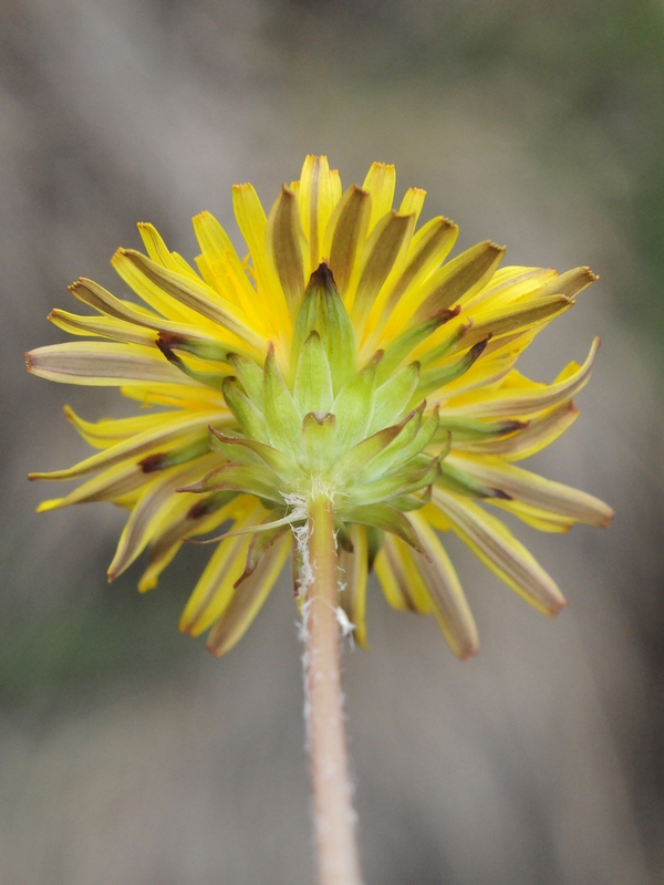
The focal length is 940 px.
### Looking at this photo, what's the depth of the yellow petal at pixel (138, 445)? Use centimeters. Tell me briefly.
5.6 cm from the camera.

